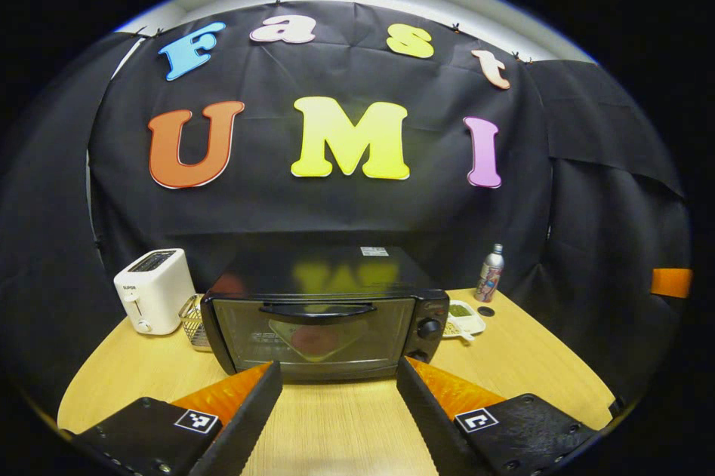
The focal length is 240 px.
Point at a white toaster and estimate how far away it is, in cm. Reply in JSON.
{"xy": [154, 283], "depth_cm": 35.9}
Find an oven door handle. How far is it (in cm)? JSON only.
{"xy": [299, 313], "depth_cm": 25.4}
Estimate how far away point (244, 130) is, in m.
0.531
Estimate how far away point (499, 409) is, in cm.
6.4
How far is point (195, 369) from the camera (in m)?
0.335
